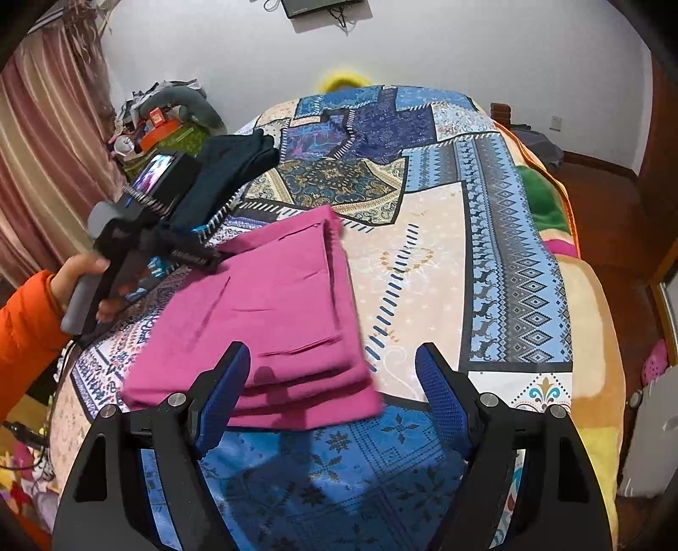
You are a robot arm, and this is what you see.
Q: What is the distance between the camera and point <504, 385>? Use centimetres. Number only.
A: 13.0
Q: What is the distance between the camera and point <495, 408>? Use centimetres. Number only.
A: 6.3
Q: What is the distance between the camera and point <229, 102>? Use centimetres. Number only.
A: 130.7
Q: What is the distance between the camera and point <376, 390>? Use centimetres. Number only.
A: 15.7
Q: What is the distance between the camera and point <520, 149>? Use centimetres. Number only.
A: 28.9
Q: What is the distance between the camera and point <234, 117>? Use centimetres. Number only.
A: 139.6
